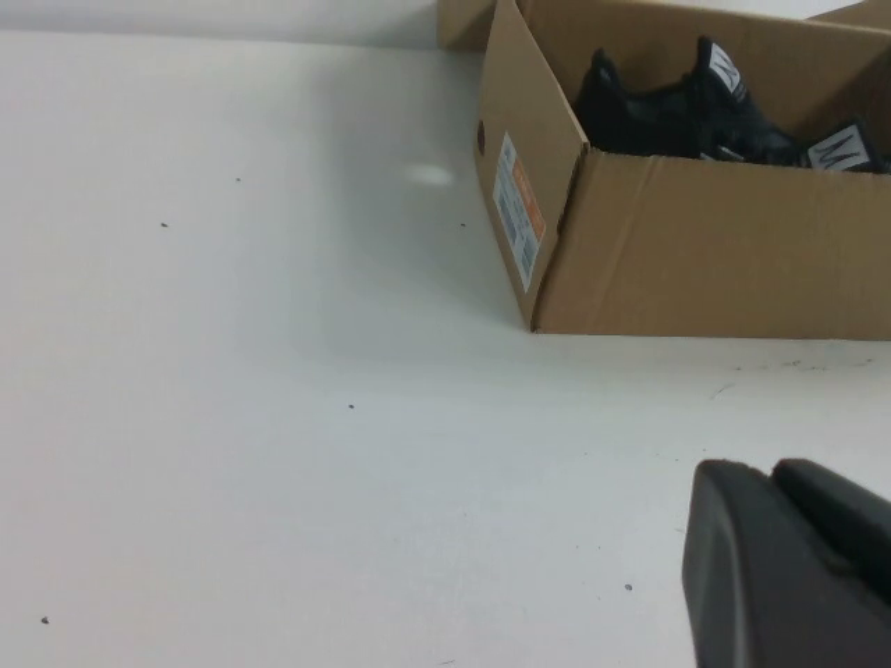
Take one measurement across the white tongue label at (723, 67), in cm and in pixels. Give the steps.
True size ~ 2.8 cm
Endpoints: (712, 53), (738, 86)
Size in the image = sqrt((738 - 712)**2 + (86 - 53)**2) = 42 px
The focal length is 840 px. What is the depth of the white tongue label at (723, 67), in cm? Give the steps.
Distance = focal length * true size / size in the image = 840 * 2.8 / 42 = 56.0 cm
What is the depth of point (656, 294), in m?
0.497
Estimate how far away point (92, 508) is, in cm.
36.9
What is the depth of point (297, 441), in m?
0.415
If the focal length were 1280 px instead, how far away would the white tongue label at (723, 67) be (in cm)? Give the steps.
Distance = focal length * true size / size in the image = 1280 * 2.8 / 42 = 85.3 cm
